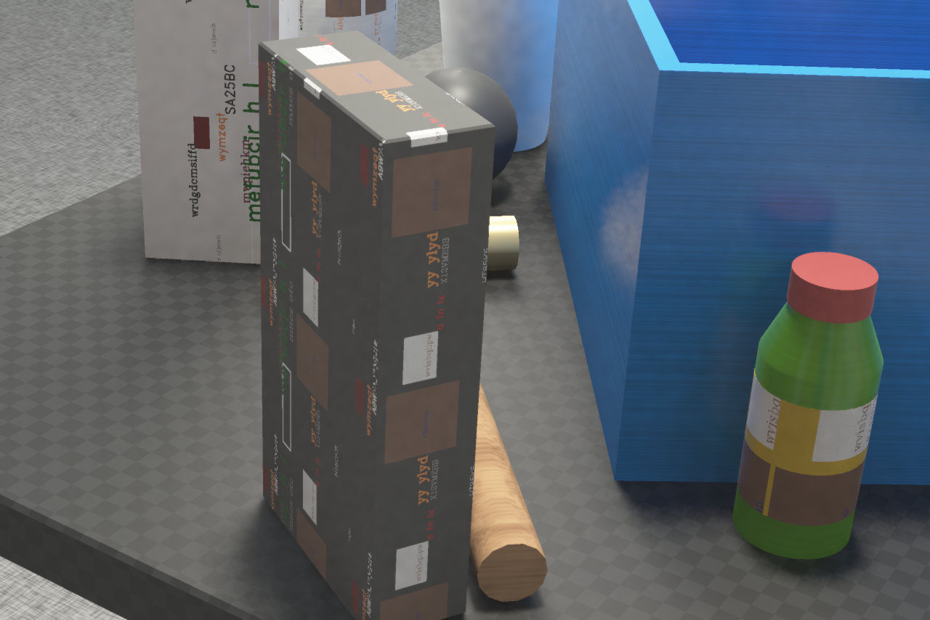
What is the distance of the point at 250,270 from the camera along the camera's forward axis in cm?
78.8

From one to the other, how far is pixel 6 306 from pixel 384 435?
0.30 metres

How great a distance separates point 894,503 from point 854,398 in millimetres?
85

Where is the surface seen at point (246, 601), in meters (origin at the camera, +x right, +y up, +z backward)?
(-0.076, -0.101, -0.562)

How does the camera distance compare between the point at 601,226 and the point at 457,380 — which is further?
the point at 601,226

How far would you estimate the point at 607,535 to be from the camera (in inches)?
23.91

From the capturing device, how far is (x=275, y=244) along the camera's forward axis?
0.56 metres

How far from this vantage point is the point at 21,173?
2.99m

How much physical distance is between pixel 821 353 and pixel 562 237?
270mm

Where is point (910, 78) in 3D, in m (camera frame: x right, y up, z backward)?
(0.155, 0.081, -0.567)

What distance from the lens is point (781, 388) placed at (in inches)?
22.59

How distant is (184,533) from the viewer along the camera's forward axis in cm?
59.5

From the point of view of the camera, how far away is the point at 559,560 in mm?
592

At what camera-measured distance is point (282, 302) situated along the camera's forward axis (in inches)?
22.01

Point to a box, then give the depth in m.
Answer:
[372,319], 0.493 m

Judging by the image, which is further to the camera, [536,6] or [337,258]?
[536,6]

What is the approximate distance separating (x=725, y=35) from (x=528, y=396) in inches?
10.70

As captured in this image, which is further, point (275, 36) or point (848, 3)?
point (848, 3)
